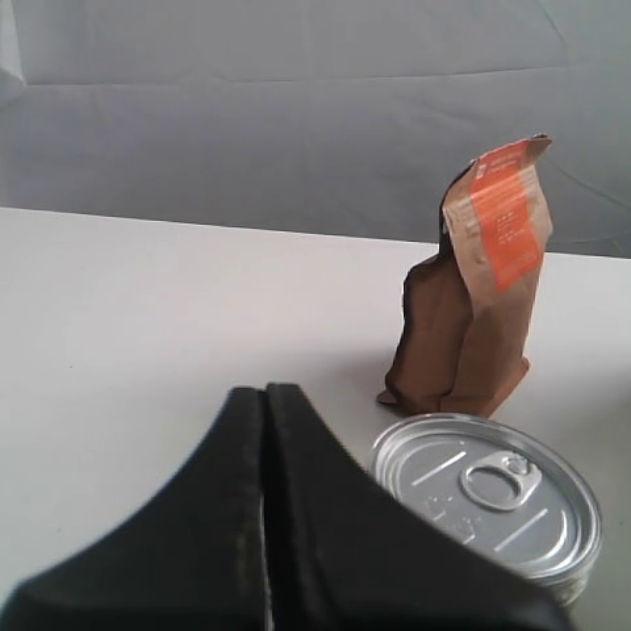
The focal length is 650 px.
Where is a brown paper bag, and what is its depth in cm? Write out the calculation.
Pixel: (467, 303)
Edge pixels: (421, 262), (535, 288)
Size in pixels = sqrt((535 - 421)^2 + (288 - 262)^2) = 117 px
True size: about 7.0 cm
Depth = focal length * true size / size in pixels = 650 * 7.0 / 117 = 38.9 cm
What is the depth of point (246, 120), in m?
0.86
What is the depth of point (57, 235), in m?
0.64
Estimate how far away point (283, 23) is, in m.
0.80
